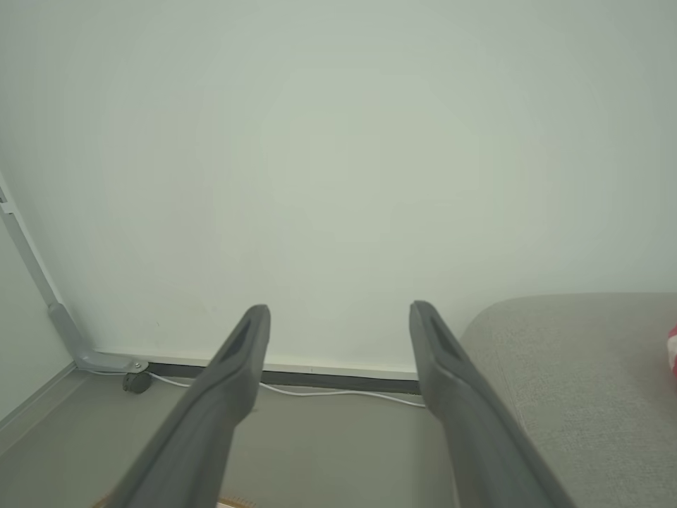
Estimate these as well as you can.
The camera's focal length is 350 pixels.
Looking at this photo, is the spot at <187, 131> or the seat at <588, 394> farther from where the picture was taken? Tell me briefly.
That's the spot at <187, 131>.

The spot at <261, 145>: more than 40 inches from the lens or not?
No

Depth reading at the spot at <362, 388>, in inches? Tell me briefly.
The camera is 32.3 inches from the spot at <362, 388>.

How far is the spot at <187, 131> away from the seat at <588, 394>, in inches? Tell me briefly.
About 27.7 inches, straight-line.

